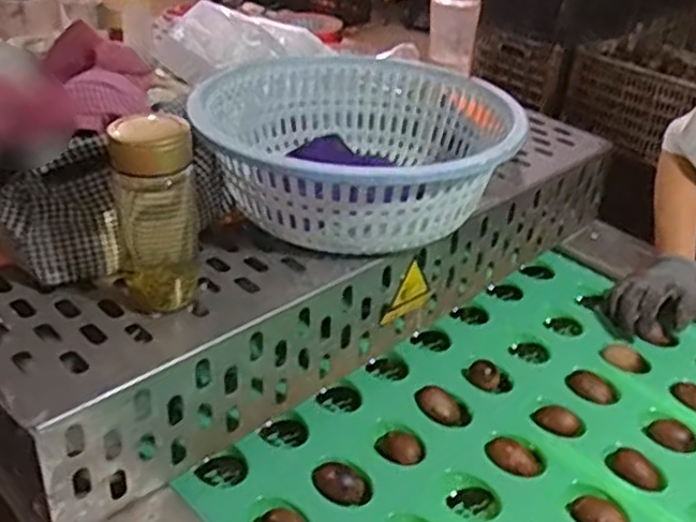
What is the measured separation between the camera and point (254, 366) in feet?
2.416

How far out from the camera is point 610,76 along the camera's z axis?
5.972 ft

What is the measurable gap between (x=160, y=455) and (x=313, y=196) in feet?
0.897

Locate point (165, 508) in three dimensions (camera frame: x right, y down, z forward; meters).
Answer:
(-0.164, 0.224, 0.709)

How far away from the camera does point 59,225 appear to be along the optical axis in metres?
0.707

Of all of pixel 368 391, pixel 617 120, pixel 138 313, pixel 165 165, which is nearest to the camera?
pixel 165 165

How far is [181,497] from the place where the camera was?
2.348ft

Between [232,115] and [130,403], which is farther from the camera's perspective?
[232,115]

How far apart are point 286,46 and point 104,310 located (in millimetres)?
482

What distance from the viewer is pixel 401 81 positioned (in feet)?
3.210

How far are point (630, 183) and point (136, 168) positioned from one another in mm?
1532

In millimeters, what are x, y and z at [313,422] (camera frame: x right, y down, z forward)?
(-36, 175, 832)

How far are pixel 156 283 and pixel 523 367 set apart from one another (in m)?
0.463

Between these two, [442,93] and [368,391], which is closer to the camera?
[368,391]

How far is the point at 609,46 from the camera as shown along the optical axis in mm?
1955

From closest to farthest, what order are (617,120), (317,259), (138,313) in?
(138,313) < (317,259) < (617,120)

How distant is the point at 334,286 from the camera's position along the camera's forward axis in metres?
0.766

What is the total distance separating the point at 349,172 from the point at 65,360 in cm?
29.9

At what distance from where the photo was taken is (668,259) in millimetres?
1020

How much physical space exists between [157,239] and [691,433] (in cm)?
61.0

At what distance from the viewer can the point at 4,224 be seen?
28.13 inches

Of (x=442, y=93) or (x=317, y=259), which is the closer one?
(x=317, y=259)

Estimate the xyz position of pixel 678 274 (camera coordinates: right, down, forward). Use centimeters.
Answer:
(43.5, 1.8, 96.3)
